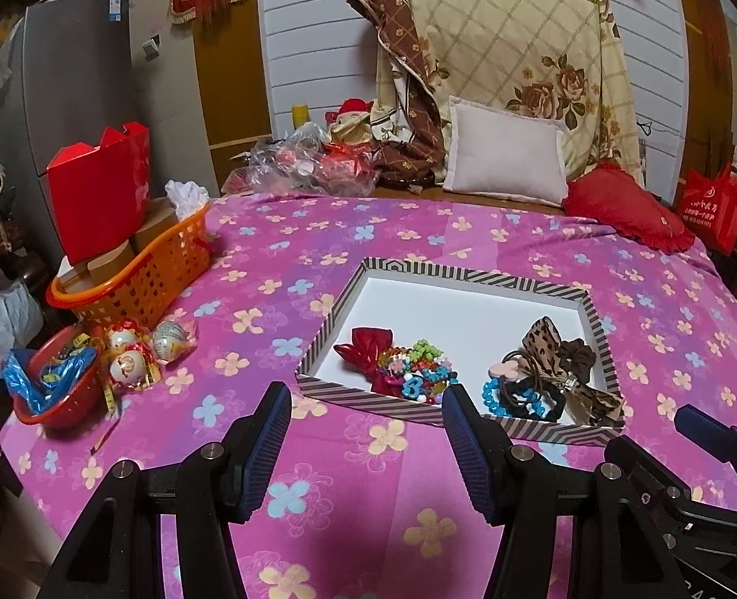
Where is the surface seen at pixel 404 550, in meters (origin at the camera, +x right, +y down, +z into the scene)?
(0.028, 0.192, 0.190)

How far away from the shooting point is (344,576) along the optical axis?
0.570ft

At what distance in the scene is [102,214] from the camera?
12.94 inches

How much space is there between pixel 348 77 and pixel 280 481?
1.247 meters

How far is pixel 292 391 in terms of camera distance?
32.6 cm

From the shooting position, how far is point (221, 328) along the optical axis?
0.406 m

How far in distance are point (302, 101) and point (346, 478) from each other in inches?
50.25

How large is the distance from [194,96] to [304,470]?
1.547 meters

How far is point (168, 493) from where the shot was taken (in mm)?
59

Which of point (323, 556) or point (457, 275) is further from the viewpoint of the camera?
point (457, 275)

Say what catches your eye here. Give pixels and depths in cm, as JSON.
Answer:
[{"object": "leopard bow", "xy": [544, 341], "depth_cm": 30.2}, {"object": "pink flowered bedspread", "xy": [359, 520], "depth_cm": 21.3}, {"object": "red bow", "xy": [364, 349], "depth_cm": 33.6}, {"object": "striped box", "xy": [479, 281], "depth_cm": 42.8}]

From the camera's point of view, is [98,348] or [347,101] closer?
[98,348]

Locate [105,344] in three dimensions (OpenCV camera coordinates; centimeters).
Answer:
(-34.9, 5.5, 31.8)

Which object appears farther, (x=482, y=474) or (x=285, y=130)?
(x=285, y=130)

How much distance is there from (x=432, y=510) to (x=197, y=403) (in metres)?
0.269

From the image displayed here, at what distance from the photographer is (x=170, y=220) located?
1.454ft

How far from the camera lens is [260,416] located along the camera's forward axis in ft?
0.299

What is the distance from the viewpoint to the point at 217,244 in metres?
0.614
